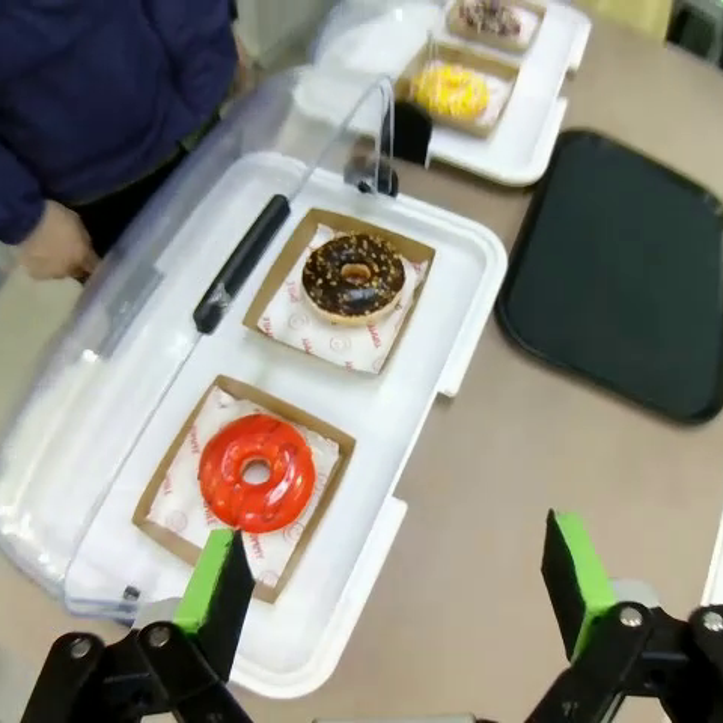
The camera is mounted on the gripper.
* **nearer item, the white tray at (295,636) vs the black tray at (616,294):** The white tray
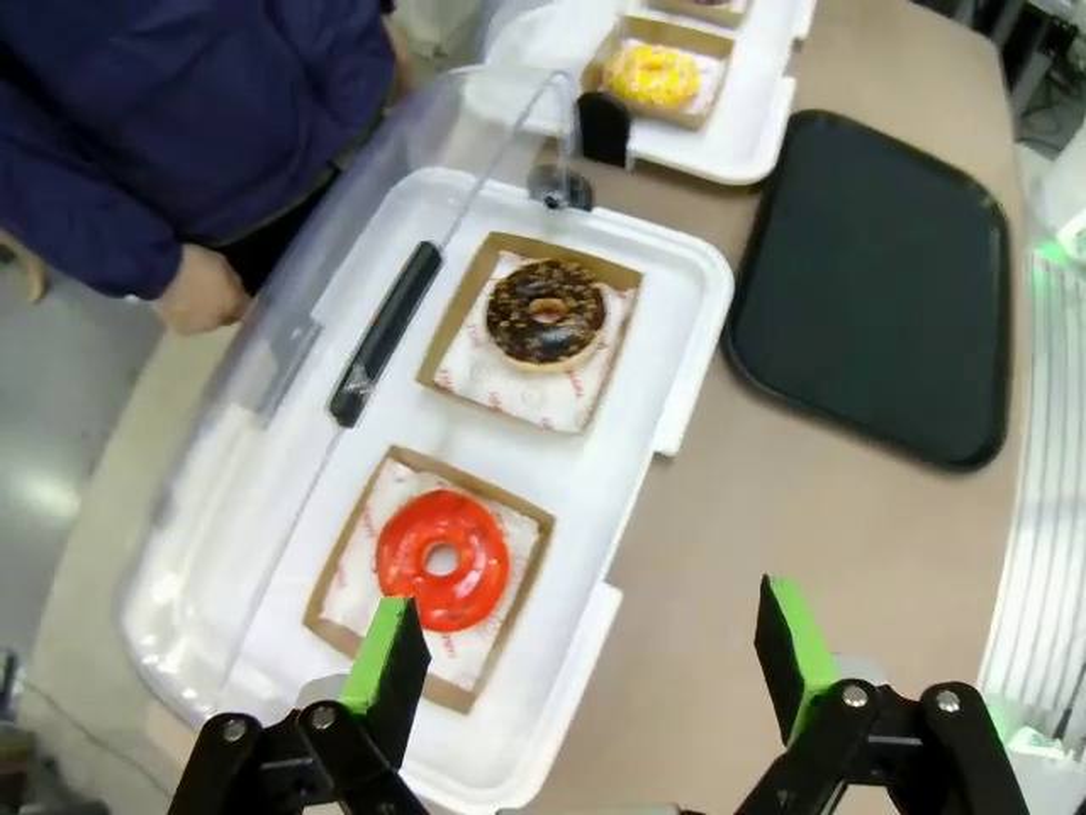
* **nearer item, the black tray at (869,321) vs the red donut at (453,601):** The red donut
